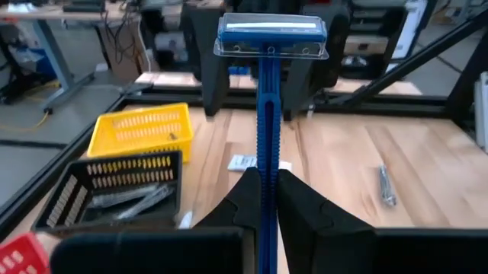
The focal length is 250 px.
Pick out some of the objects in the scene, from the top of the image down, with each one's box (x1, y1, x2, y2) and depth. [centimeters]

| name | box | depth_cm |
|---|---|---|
| yellow plastic basket | [87, 104, 193, 162] | 46.7 |
| black plastic basket | [33, 151, 182, 237] | 30.5 |
| white packet | [228, 155, 292, 171] | 40.9 |
| clear plastic packet | [379, 165, 396, 206] | 35.7 |
| clear plastic packet | [87, 183, 159, 209] | 33.9 |
| clear plastic packet | [115, 185, 174, 219] | 35.0 |

